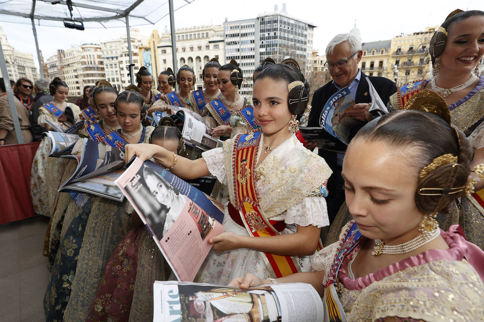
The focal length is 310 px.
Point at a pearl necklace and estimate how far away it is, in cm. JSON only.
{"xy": [406, 244], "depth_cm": 54.1}
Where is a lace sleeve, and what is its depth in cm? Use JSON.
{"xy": [308, 212], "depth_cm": 77.2}
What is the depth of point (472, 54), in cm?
85.2
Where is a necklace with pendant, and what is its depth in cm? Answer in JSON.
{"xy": [453, 89], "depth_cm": 90.8}
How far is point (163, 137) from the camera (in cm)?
112.7
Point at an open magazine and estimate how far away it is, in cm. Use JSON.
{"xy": [172, 215], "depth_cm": 71.8}
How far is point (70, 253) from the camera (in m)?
1.178
